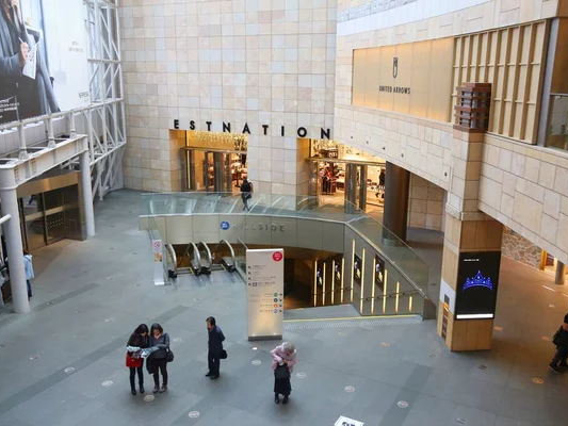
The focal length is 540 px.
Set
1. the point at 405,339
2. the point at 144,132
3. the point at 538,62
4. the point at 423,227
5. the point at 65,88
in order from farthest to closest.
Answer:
1. the point at 144,132
2. the point at 423,227
3. the point at 65,88
4. the point at 405,339
5. the point at 538,62

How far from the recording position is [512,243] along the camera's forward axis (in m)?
17.1

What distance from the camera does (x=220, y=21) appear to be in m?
23.1

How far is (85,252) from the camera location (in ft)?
57.5

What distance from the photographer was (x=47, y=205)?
18356mm

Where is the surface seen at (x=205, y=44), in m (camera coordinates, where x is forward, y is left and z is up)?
(23.65, 3.43, 7.35)

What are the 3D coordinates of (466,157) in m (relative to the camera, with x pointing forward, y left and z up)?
(10.40, -3.52, 1.08)

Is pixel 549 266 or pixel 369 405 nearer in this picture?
pixel 369 405

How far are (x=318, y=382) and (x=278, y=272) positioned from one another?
7.75ft

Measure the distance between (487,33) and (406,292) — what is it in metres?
6.70

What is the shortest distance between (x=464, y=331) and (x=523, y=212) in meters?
3.39

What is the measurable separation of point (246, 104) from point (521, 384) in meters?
16.8

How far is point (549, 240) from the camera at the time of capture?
8.07 m

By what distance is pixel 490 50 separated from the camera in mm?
10132

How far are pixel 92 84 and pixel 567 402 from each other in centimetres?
2053

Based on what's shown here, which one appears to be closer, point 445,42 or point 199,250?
point 445,42

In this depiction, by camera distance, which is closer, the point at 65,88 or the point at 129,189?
the point at 65,88

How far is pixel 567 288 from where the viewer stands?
48.6 ft

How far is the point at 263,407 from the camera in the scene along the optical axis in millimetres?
9181

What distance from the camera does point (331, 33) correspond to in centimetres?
2100

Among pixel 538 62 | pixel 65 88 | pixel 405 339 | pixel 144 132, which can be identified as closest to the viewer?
pixel 538 62

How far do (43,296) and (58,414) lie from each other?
5.69 m

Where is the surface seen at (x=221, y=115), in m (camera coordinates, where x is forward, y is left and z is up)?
(24.22, 2.80, 4.35)
